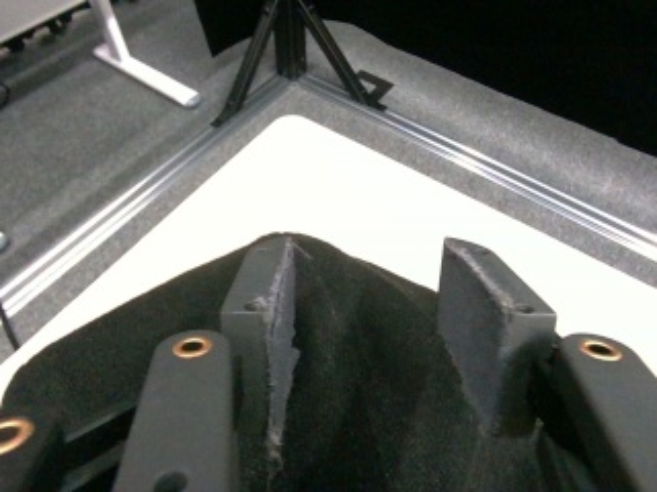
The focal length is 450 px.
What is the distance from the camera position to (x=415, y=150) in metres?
1.471

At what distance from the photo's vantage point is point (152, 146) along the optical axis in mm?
1441

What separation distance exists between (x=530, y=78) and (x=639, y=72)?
0.889ft

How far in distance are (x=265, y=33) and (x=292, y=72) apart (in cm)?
24.9

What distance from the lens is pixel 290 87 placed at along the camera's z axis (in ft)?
5.376

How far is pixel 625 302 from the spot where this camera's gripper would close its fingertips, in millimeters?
391

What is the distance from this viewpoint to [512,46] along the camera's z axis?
1247mm

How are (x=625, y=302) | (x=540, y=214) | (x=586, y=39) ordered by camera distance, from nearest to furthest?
(x=625, y=302), (x=586, y=39), (x=540, y=214)

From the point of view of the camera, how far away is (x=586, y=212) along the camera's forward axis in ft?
4.360

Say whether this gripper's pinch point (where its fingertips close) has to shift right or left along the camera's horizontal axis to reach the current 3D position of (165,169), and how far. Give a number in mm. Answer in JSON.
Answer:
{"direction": "left", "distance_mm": 520}

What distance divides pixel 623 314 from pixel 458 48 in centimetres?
118.7

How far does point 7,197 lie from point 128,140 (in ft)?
1.269

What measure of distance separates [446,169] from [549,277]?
3.487 feet

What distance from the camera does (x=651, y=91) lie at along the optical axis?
1.112 metres

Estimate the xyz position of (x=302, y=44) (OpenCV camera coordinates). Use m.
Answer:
(-0.091, -0.720, 1.581)

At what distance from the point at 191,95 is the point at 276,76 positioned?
328 mm

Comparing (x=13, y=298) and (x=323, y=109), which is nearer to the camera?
(x=13, y=298)

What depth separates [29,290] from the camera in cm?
114.7

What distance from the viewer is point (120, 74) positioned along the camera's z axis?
163.4 cm

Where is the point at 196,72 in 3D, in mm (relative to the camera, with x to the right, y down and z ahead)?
(-491, -644, 1649)

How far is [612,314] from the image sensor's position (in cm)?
39.6

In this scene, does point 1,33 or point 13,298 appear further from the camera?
point 1,33

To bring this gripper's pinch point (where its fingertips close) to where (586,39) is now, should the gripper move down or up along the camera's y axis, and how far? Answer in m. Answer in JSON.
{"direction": "up", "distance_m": 0.528}

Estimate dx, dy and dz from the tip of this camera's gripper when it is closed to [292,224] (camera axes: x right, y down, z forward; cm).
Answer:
(-4.5, -2.9, 33.0)

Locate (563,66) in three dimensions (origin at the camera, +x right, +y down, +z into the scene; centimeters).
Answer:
(63.8, -48.8, 120.1)

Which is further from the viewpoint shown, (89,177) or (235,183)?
(89,177)

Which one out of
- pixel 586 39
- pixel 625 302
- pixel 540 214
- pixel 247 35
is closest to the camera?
pixel 625 302
